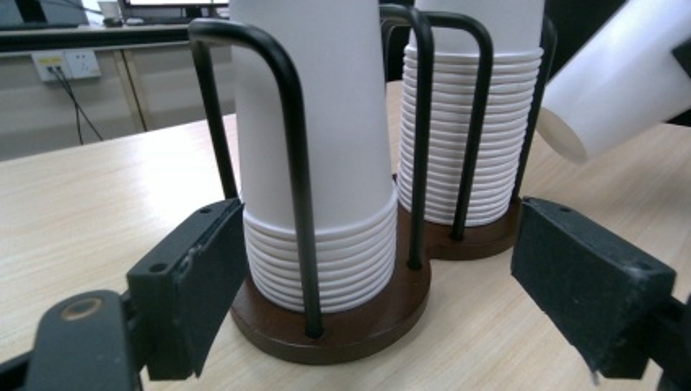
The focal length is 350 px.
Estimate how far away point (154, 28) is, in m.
1.106
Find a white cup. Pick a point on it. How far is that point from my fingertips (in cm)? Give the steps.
Where the fingertips would meet: at (378, 216), depth ≈ 11.2 cm
White cup: at (620, 88), depth ≈ 20.1 cm
Forward = object depth − fingertip depth = 20.1 − 11.2 = 8.9 cm
Right of the fingertips ≈ 14.8 cm
Down from the fingertips ≈ -6.8 cm
Straight-line distance = √(forward² + right² + down²) = √(8.9² + 14.8² + (-6.8)²) = 18.6 cm
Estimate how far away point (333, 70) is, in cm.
11.9
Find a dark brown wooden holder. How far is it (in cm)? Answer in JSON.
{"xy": [364, 329], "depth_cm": 15.0}
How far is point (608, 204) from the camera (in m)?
0.259
